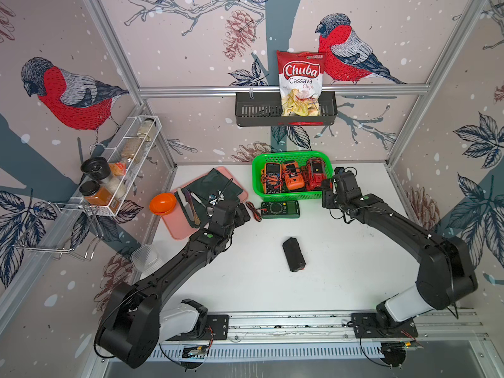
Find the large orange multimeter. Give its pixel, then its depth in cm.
(294, 178), 104.5 cm
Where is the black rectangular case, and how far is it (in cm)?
(296, 260), 87.0 cm
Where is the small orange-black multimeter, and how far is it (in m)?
(271, 173), 1.059 m
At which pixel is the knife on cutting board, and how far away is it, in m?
(185, 196), 1.085 m
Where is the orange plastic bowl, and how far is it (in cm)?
(163, 203), 103.1 cm
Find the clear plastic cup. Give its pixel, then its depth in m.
(141, 258), 0.935 m
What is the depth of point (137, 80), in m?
0.917
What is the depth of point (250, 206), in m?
1.035
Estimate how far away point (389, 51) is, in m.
0.863
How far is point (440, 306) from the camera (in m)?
0.447
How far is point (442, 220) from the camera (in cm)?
91.9
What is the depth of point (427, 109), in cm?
98.8
